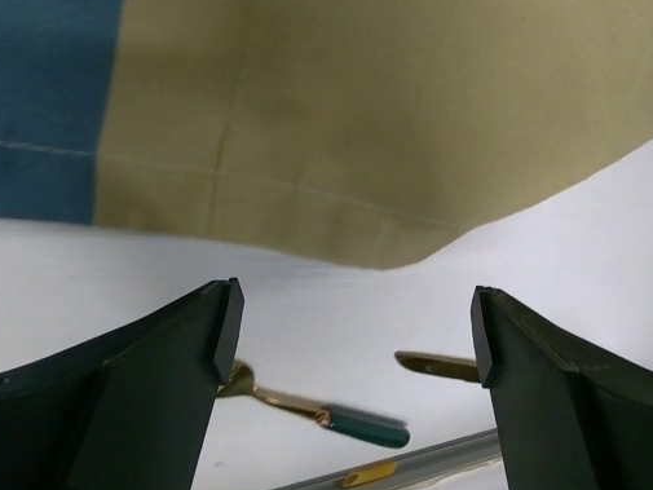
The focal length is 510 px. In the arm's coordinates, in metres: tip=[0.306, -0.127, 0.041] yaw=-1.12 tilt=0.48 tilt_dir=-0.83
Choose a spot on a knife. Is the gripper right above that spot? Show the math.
Knife: at (444, 366)
Spot straight below the gripper: (311, 226)
Gap right in the picture ≈ 0.068 m
Gap up in the picture ≈ -0.133 m
Picture right, in the arm's axes = (cos(yaw), sin(yaw)) = (cos(-1.12), sin(-1.12)) = (0.436, -0.900)
Picture up, in the arm's axes = (-sin(yaw), cos(yaw)) = (0.900, 0.436)
Move = gap right * picture right + gap up * picture up = 0.068 * (0.436, -0.900) + (-0.133) * (0.900, 0.436) = (-0.090, -0.119) m
New position = tip + move = (0.306, -0.127) + (-0.090, -0.119) = (0.216, -0.246) m
Length of the move = sqrt((-0.090)^2 + (-0.119)^2) = 0.149 m
Lined up (within 0.02 m)? 0.149 >= 0.02, so no
